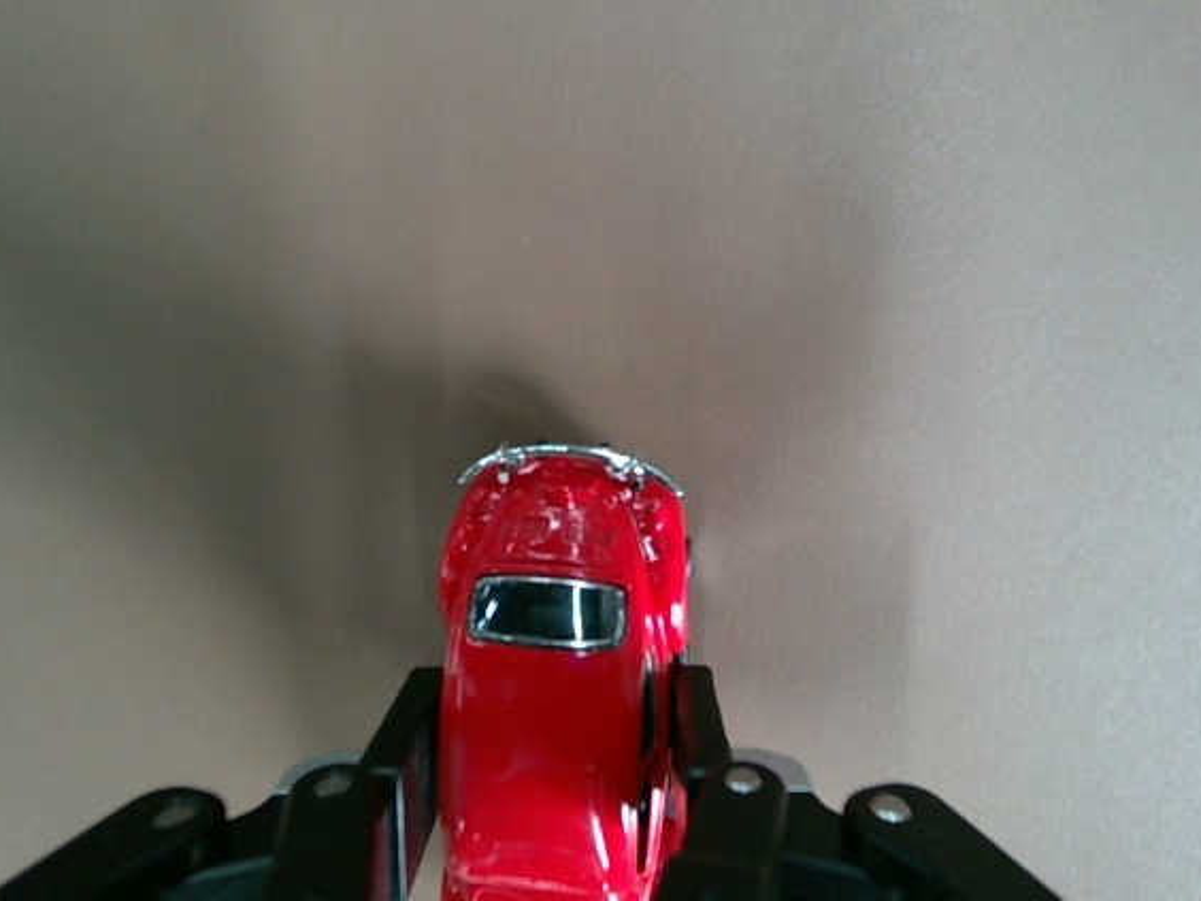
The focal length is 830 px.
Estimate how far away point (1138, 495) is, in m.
0.14
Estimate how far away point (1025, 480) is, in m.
0.14
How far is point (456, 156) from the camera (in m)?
0.15
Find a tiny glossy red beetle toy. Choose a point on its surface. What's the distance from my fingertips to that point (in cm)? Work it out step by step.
Where the fingertips would meet: pixel (557, 711), depth ~ 16.4 cm
Tiny glossy red beetle toy: pixel (563, 591), depth ~ 13.2 cm
Forward = object depth - fingertip depth = 13.2 - 16.4 = -3.2 cm
Right of the fingertips ~ 0.3 cm
Down from the fingertips ~ -3.2 cm
Distance = sqrt(forward**2 + right**2 + down**2) = sqrt((-3.2)**2 + 0.3**2 + (-3.2)**2) = 4.5 cm
